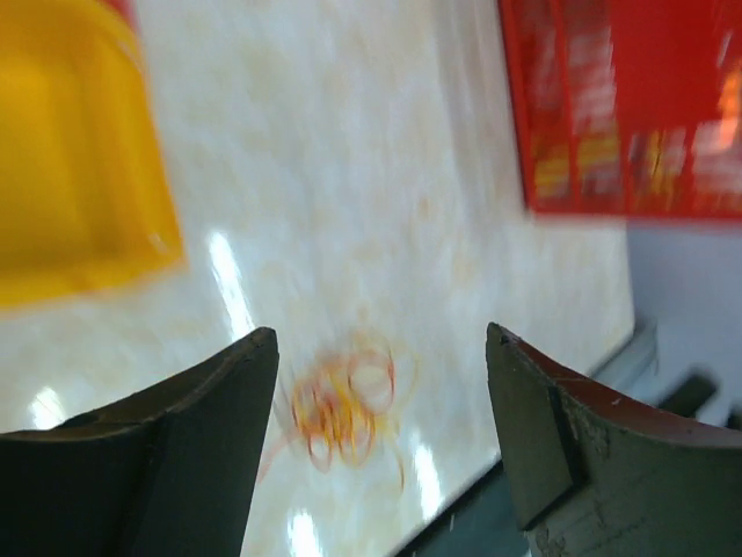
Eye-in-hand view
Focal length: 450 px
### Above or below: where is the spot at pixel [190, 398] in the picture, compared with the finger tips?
below

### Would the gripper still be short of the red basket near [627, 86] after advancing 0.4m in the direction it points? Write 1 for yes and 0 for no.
0

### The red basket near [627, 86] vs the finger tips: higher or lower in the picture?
higher

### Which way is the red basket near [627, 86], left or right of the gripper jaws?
right

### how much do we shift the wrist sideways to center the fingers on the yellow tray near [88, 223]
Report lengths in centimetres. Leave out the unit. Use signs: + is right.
-15

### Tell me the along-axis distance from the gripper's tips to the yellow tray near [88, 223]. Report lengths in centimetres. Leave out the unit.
9

